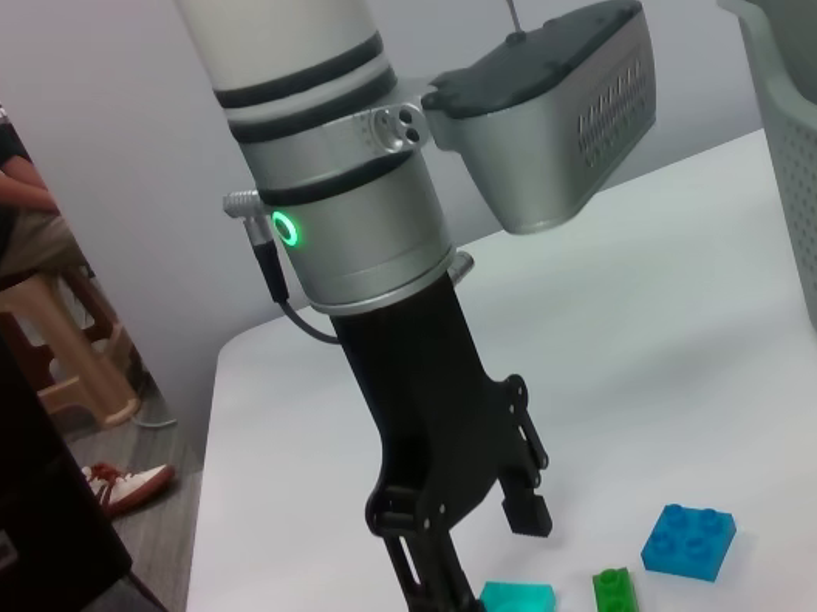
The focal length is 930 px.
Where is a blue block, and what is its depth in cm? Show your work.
Pixel: (689, 543)
Edge pixels: (650, 535), (728, 548)
Apparent span = sqrt((728 - 650)**2 + (548 - 535)**2) = 79 px
True span ~ 3.4 cm
Distance = focal length * true span / apparent span = 930 * 3.4 / 79 = 40.0 cm
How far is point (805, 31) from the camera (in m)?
0.492
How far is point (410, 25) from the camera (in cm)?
76.0
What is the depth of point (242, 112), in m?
0.313
